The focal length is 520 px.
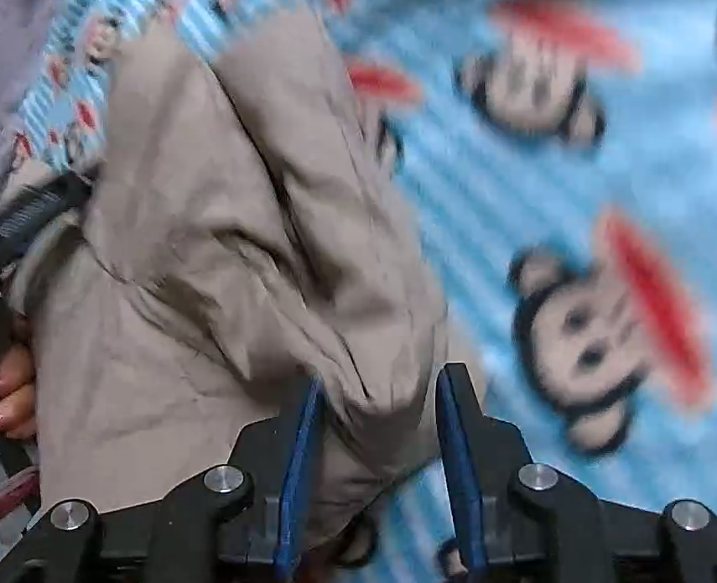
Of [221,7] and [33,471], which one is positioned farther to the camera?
[221,7]

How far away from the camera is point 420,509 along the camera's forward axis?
0.688 ft

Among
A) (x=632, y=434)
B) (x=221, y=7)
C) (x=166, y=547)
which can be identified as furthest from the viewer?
(x=221, y=7)

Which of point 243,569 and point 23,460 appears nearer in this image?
point 243,569

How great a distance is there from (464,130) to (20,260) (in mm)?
219

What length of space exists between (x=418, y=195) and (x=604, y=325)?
0.104 metres

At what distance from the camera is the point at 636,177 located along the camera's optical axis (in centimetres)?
18.1

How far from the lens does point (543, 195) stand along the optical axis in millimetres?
204

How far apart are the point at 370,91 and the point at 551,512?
0.234m

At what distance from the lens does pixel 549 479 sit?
78 millimetres

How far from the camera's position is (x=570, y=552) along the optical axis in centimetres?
6.3

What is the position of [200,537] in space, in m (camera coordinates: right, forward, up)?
(-0.024, 0.069, -0.038)

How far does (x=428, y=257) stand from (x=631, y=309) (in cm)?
9.4

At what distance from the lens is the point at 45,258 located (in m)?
0.212

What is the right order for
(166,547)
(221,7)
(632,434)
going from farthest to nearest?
(221,7) → (632,434) → (166,547)

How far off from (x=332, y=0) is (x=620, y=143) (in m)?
0.186

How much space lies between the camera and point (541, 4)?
20.1cm

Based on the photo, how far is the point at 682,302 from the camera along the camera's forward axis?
0.558 feet

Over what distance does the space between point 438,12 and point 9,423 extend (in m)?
0.295

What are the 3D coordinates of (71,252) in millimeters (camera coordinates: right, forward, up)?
(-136, 217, 16)

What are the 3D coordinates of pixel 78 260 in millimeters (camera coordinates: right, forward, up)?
(-131, 216, 12)

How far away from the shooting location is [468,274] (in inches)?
8.79

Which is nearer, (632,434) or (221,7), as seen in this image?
(632,434)
